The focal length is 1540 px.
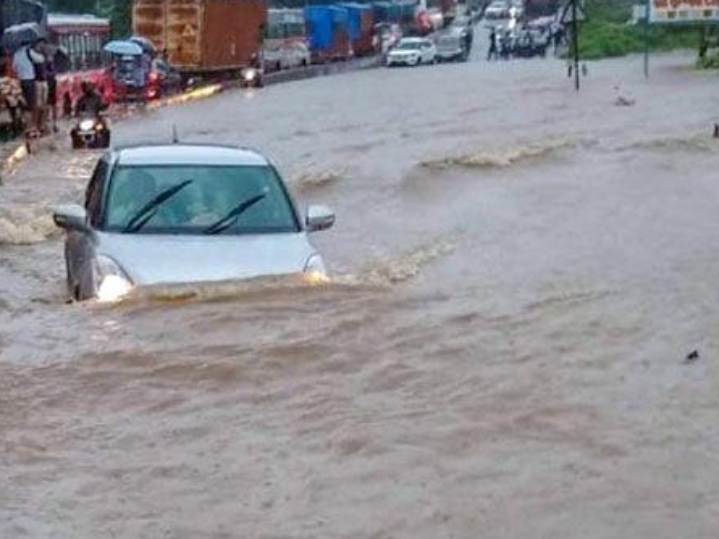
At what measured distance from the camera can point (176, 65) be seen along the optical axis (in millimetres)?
48488

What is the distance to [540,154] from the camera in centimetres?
2347

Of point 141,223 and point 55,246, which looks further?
point 55,246

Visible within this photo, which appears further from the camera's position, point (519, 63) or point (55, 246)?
point (519, 63)

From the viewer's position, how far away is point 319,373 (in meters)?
8.94

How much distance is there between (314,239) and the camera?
52.4 ft

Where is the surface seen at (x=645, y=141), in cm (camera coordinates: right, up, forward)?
(471, 211, 2529)

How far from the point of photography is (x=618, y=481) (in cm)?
688

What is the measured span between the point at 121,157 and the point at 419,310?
94.7 inches

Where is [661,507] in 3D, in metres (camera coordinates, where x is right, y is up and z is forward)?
(1.27, -1.00, 6.50)

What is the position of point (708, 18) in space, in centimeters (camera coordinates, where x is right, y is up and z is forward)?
(1170, 842, 5147)

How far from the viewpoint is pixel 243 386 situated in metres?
8.70

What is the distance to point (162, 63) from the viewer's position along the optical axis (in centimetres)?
4593

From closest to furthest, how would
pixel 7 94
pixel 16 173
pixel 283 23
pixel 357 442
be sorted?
pixel 357 442, pixel 16 173, pixel 7 94, pixel 283 23

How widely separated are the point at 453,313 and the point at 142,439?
11.6ft

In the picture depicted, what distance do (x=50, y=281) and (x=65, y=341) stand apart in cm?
447

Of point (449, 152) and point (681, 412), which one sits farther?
point (449, 152)

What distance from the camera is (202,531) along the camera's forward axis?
6243 millimetres

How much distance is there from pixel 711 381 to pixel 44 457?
12.4ft

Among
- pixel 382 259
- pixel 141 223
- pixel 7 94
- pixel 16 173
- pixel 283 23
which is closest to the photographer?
pixel 141 223

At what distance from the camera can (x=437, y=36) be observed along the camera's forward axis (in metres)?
72.6

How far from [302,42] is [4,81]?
34526mm

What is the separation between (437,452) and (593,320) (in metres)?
3.46
